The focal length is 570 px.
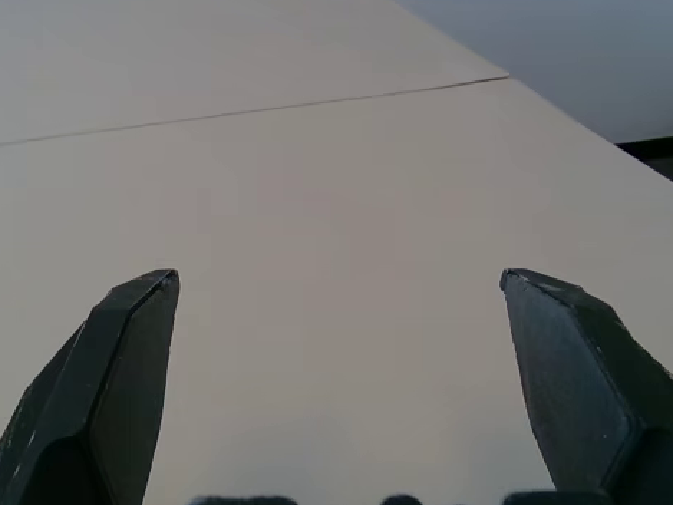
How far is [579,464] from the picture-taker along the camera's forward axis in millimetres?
92

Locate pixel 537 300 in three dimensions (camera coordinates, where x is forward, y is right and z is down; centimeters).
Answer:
(11.1, 3.8, 0.9)

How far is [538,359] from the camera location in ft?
0.359

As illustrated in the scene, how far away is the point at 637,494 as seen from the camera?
8.2 centimetres

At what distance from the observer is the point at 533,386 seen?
0.364ft

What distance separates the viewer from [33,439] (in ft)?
0.225

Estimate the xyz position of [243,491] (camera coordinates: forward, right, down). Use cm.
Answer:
(16.8, -2.8, 7.2)

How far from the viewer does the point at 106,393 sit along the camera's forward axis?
3.07 inches

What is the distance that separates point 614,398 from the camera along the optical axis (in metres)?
0.083

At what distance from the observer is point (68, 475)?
72 millimetres

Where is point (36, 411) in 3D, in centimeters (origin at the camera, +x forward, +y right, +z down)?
(7.4, -4.1, 2.2)

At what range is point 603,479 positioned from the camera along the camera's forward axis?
8.5cm
